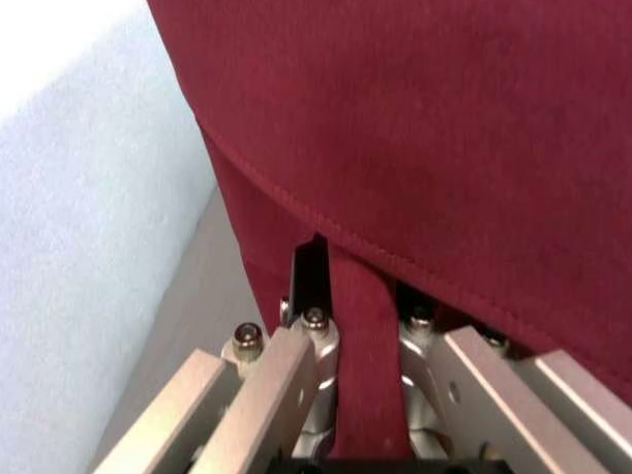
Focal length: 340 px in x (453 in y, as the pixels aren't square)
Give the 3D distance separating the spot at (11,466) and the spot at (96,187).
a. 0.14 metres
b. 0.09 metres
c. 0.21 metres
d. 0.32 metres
d
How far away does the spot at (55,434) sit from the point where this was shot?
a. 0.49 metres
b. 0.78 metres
a
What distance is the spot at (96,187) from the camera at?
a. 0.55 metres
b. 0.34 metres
a
